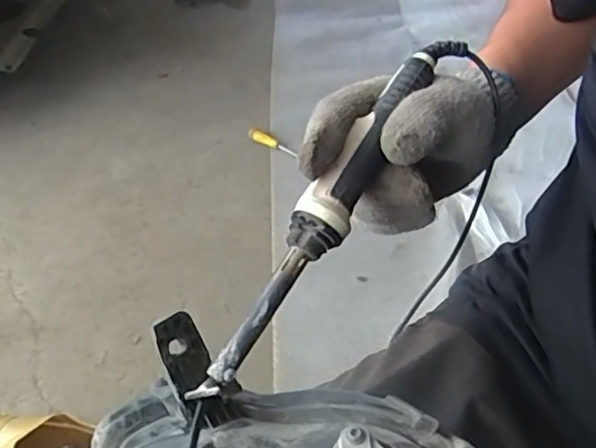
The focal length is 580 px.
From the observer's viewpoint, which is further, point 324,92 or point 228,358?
point 324,92

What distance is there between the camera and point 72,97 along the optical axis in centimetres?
141.4

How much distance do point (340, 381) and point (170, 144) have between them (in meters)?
0.98

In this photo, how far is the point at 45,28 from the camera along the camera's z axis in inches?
62.32

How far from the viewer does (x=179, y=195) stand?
1.14 m

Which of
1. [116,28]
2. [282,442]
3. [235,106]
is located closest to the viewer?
[282,442]

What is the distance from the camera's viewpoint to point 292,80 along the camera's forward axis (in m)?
1.41

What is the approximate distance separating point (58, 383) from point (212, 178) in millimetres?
483

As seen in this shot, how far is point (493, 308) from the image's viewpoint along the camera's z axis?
15.62 inches

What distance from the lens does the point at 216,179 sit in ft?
3.80

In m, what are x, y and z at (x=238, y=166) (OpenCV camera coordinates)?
(-0.120, -0.117, 1.188)

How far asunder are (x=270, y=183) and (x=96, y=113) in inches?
20.33

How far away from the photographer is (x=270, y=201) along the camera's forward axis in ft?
3.60

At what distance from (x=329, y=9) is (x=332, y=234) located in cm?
153.2

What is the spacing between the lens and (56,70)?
1.46 metres

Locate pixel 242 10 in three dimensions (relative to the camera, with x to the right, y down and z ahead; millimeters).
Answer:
(-171, -652, 1786)

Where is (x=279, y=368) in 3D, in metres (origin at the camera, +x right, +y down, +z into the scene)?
(-0.026, 0.205, 0.828)

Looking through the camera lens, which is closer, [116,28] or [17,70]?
[17,70]

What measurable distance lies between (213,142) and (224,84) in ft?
0.86

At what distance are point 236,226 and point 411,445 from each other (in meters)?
0.84

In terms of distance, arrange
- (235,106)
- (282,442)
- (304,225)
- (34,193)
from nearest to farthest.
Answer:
1. (282,442)
2. (304,225)
3. (34,193)
4. (235,106)

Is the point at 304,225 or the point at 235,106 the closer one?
the point at 304,225

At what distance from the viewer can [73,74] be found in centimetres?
147.3
